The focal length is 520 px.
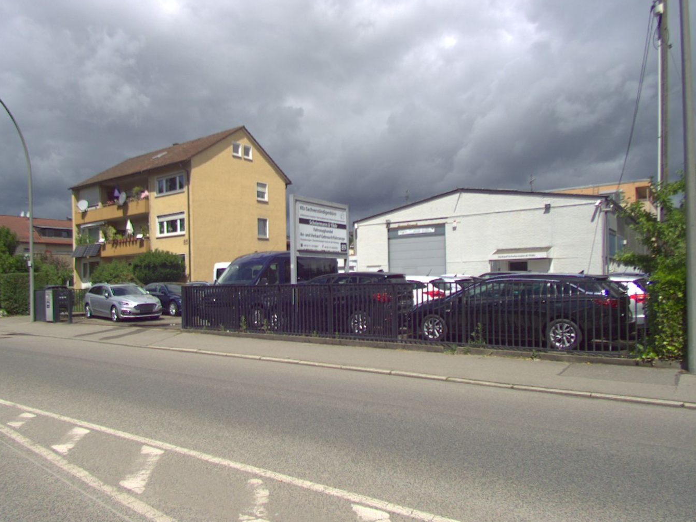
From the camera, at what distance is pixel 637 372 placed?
8.50m

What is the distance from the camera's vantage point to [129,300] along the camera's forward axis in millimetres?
19192

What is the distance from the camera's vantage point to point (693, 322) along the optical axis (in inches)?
338

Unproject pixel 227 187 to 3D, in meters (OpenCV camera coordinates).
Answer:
(-8.43, -4.94, 35.60)

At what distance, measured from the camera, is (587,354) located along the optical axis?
9.56 m

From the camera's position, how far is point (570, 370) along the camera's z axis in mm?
8784

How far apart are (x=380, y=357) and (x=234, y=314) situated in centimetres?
611

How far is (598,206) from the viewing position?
28534 mm

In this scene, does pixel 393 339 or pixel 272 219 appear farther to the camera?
pixel 272 219

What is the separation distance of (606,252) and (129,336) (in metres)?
24.0

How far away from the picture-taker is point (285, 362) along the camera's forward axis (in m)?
10.1

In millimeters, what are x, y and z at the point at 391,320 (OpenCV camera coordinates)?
(1036, 1412, 12917)

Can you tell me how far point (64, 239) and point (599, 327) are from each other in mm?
68577

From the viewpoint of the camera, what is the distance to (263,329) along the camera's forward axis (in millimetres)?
15848

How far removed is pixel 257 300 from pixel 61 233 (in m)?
61.2

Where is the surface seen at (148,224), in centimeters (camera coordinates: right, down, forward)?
(-1392, -251, 3510)

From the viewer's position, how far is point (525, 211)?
30.5m

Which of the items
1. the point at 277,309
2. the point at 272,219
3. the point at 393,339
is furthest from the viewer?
the point at 272,219

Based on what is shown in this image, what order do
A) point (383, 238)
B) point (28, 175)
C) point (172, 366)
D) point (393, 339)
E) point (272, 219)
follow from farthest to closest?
1. point (272, 219)
2. point (383, 238)
3. point (28, 175)
4. point (393, 339)
5. point (172, 366)

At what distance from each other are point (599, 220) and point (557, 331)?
66.2ft

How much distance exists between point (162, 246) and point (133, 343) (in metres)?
22.0

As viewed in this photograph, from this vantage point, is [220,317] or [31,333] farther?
[31,333]

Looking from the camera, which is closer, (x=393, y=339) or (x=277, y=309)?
(x=393, y=339)
